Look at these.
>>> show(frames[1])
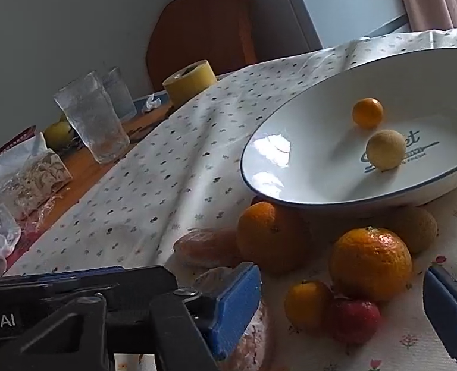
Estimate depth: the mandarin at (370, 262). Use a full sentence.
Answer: In this image, the depth of the mandarin at (370, 262) is roughly 18.8 cm.
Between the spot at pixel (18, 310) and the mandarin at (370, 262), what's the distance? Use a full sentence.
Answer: The spot at pixel (18, 310) and the mandarin at (370, 262) sit about 14.5 cm from each other.
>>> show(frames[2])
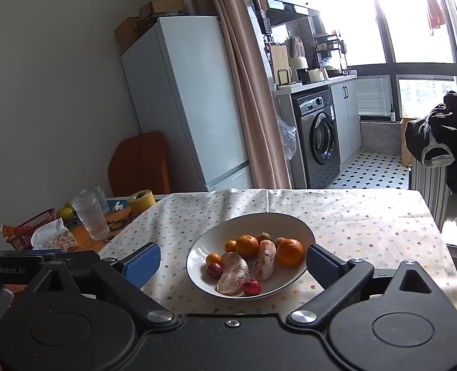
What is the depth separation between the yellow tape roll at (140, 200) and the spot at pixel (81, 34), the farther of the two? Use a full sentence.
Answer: The distance from the camera to the spot at pixel (81, 34) minus the distance to the yellow tape roll at (140, 200) comes out to 40.5 cm.
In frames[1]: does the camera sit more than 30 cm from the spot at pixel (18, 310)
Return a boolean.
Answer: false
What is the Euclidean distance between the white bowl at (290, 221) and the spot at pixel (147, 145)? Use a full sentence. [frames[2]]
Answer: The real-world distance between the white bowl at (290, 221) and the spot at pixel (147, 145) is approximately 105.2 cm.
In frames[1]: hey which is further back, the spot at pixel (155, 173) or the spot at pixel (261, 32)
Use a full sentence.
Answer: Of the two, the spot at pixel (155, 173) and the spot at pixel (261, 32), the farther is the spot at pixel (261, 32).
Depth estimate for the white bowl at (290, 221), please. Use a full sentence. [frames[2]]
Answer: From the look of it, the white bowl at (290, 221) is 41.2 cm from the camera.
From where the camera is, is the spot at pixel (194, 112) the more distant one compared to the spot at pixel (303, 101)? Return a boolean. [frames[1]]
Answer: true
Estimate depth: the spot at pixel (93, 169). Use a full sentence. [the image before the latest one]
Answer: In camera coordinates, the spot at pixel (93, 169) has a depth of 65.0 cm.
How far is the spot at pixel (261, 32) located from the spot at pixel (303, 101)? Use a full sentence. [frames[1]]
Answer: The actual distance between the spot at pixel (261, 32) and the spot at pixel (303, 101) is close to 94.5 cm.
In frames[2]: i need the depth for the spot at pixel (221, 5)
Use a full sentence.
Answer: The spot at pixel (221, 5) has a depth from the camera of 109.3 cm.
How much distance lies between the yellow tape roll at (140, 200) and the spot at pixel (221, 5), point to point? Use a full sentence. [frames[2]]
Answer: A straight line from the yellow tape roll at (140, 200) to the spot at pixel (221, 5) would be 113.8 cm long.
